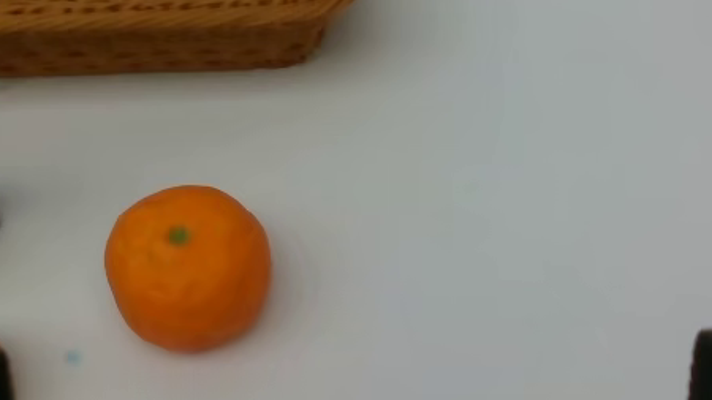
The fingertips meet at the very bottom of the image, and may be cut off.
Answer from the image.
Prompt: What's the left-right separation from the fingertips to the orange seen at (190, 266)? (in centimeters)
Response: 5.6 left

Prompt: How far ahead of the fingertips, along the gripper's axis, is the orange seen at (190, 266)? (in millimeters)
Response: 242

